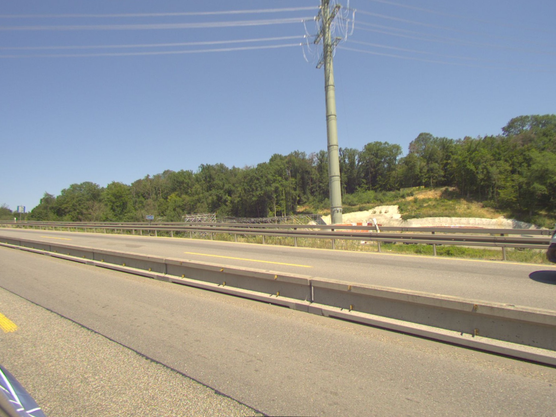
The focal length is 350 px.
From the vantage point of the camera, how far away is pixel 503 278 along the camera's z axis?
24.4ft

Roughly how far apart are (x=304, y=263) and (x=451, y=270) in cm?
385

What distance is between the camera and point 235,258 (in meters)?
11.5

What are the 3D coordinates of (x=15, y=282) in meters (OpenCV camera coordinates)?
(-6.00, 1.64, 7.99)

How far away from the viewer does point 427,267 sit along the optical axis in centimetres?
896

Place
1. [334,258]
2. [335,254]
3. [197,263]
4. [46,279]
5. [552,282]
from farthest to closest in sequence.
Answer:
[335,254]
[334,258]
[197,263]
[46,279]
[552,282]

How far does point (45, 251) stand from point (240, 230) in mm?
8175

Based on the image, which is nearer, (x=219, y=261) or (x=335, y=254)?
(x=219, y=261)

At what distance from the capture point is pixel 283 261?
34.2ft

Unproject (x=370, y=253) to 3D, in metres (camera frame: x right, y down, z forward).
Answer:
(3.28, 1.54, 12.17)

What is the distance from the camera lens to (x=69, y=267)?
10.2 metres

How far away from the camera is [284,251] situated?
535 inches

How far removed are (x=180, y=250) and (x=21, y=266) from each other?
5.36 m

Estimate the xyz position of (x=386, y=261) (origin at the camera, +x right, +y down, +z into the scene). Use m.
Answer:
(3.20, 1.51, 10.19)

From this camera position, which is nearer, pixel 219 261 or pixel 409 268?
pixel 409 268

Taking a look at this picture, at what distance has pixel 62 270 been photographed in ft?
31.6

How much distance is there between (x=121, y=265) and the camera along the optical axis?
29.9ft

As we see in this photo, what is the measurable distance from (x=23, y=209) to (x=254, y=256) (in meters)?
45.5

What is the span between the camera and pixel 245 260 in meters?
11.0

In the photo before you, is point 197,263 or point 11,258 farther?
point 11,258

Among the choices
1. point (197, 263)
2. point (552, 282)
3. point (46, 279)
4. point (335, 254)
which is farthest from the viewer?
point (335, 254)

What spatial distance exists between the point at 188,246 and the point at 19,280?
8079 mm

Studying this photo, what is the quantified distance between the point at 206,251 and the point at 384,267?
737cm
